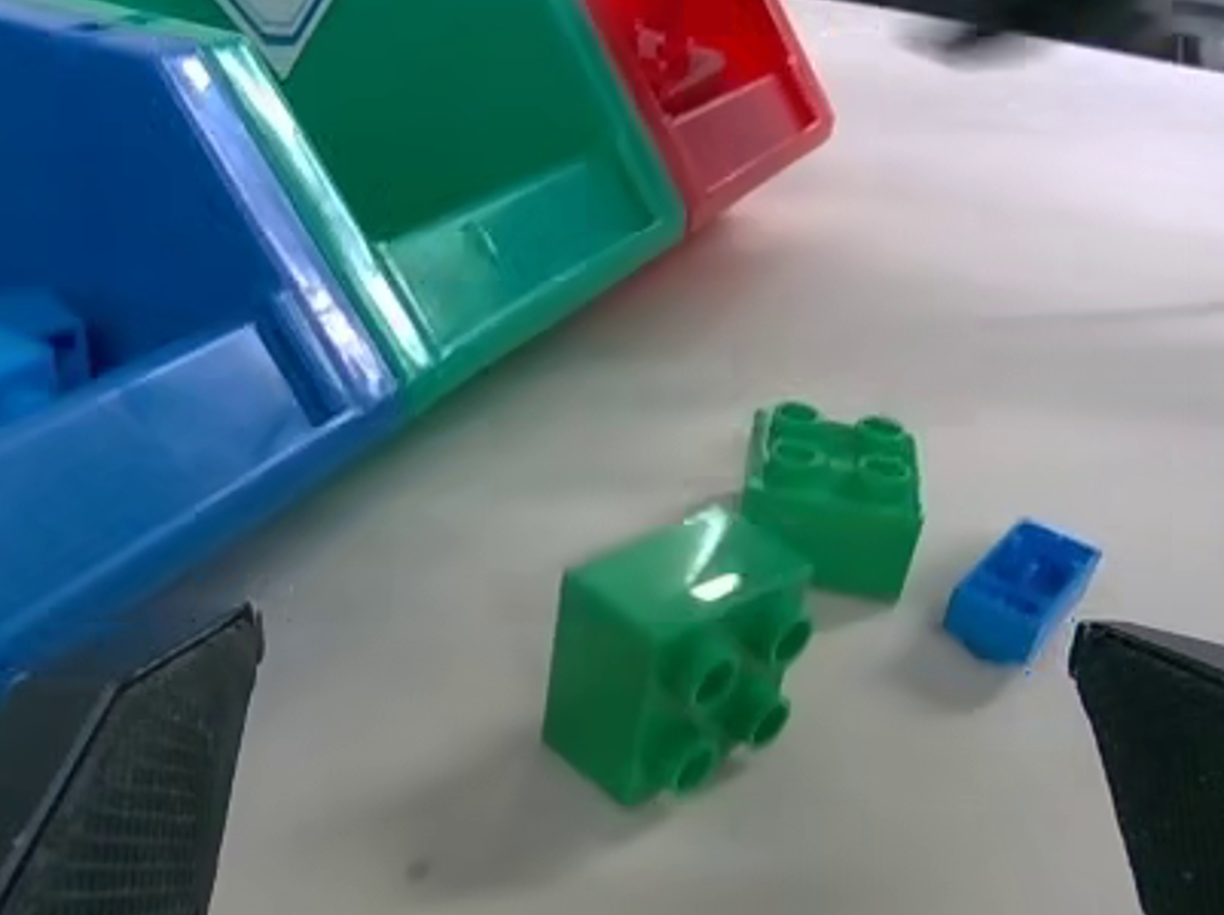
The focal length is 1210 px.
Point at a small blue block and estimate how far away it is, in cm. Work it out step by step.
Position in the image: (1002, 611)
Edge pixels: (981, 560), (1061, 621)
Apparent size = √((1061 - 981)² + (621 - 560)²) = 101 px
Physical size ≈ 1.8 cm
Depth = focal length × physical size / apparent size = 1210 × 1.8 / 101 = 21.6 cm
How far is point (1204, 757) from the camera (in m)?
0.08
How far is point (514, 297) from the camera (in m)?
0.23
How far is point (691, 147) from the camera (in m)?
0.31
